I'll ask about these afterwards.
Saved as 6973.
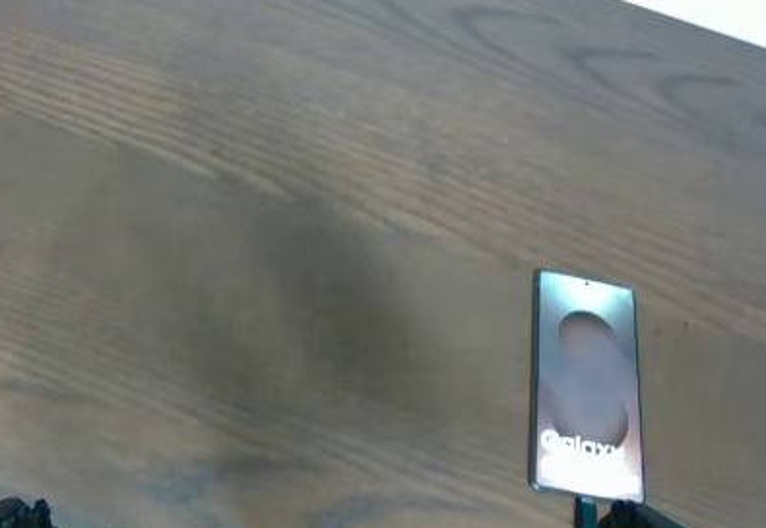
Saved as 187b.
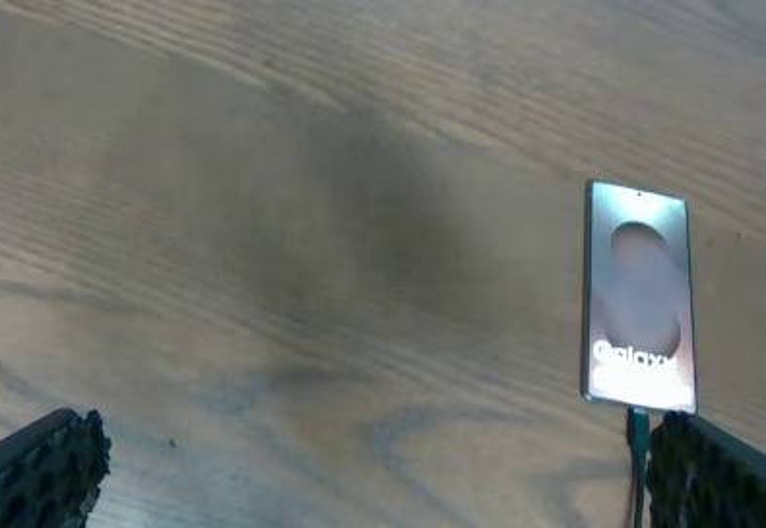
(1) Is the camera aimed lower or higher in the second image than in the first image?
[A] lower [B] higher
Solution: A
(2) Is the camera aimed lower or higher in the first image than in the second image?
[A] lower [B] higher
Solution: B
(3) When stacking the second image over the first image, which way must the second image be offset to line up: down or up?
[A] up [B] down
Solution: B
